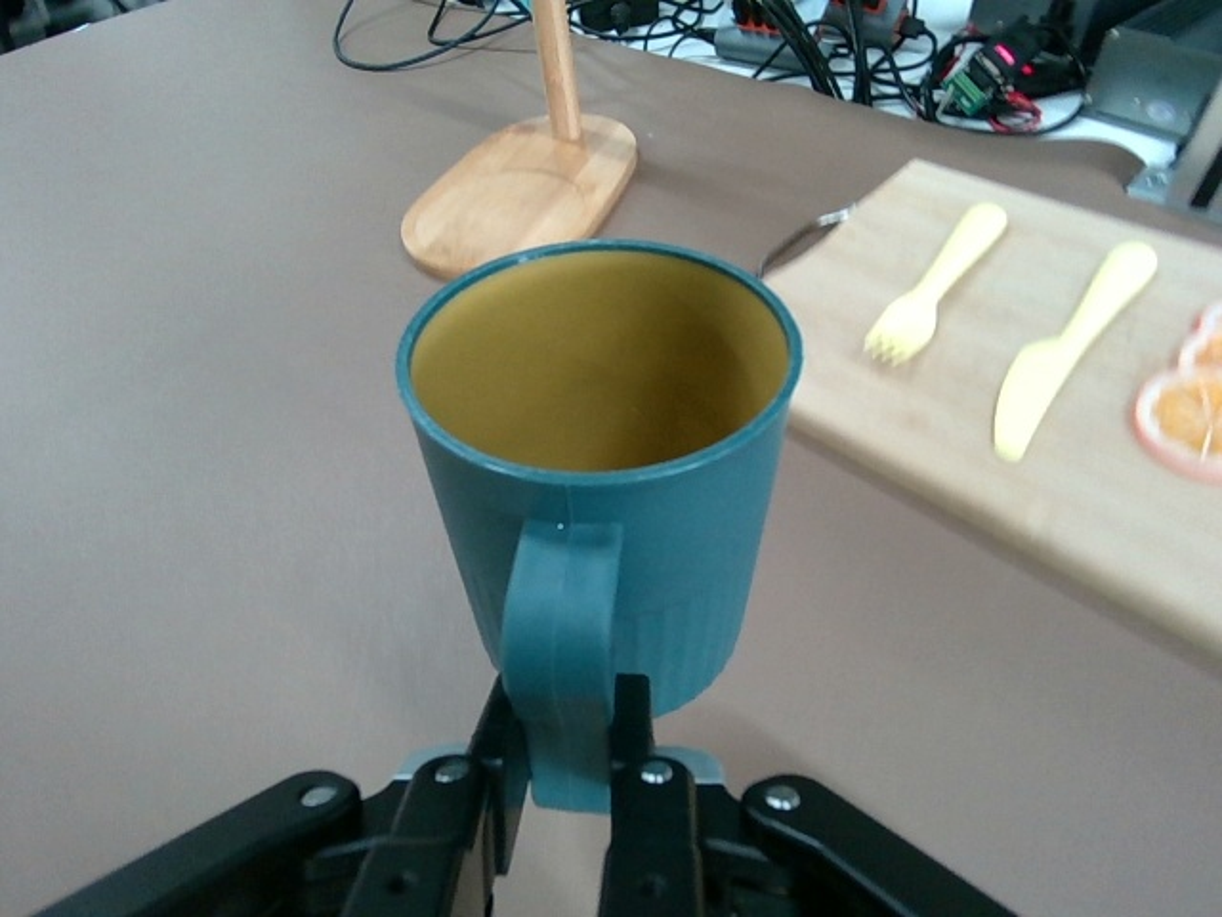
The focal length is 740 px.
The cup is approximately 6.7cm in width.
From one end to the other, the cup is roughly 11.0cm.
